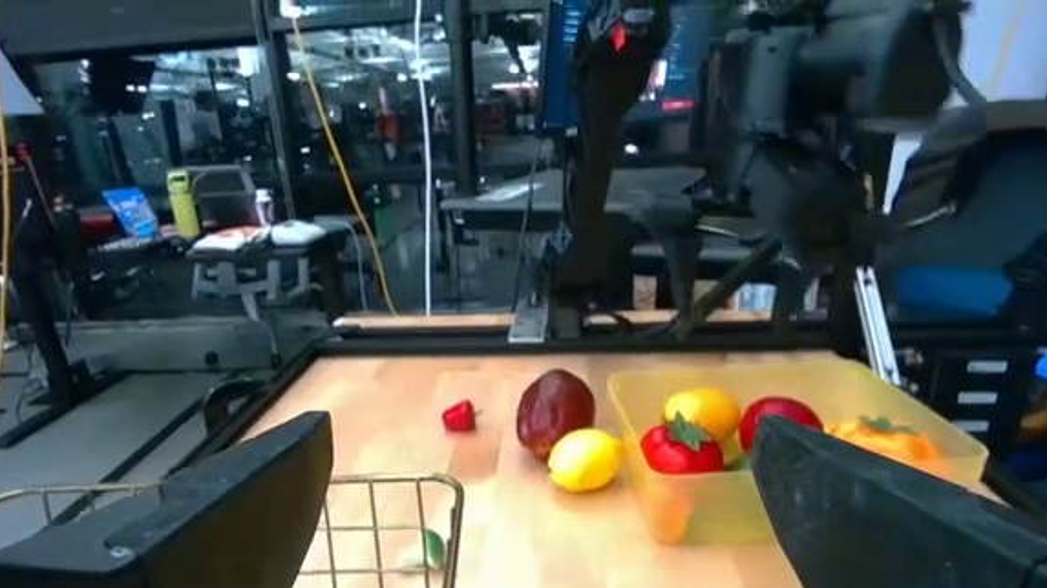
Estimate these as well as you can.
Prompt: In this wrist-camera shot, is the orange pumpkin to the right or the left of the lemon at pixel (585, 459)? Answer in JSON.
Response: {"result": "right"}

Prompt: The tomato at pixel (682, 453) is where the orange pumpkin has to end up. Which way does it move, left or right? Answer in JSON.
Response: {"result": "left"}

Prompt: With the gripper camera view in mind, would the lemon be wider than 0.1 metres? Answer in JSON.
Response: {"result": false}

